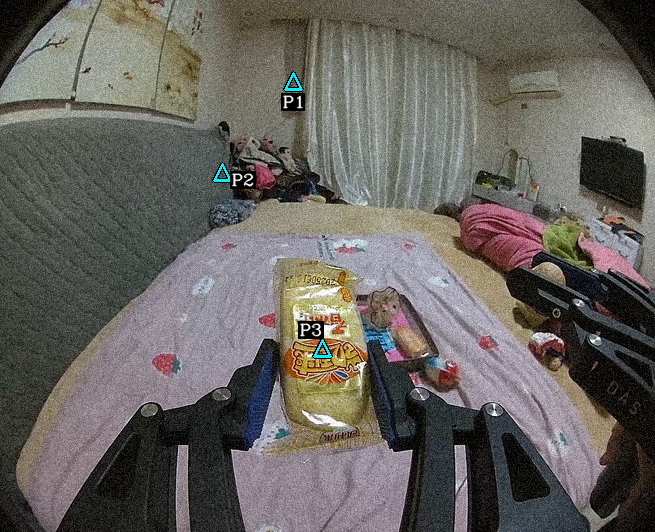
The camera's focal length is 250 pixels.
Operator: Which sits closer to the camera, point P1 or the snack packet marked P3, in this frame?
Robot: The snack packet marked P3.
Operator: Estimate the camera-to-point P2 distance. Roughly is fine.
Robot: Approx. 1.5 m.
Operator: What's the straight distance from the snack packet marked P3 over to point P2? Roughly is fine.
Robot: Approx. 1.7 m.
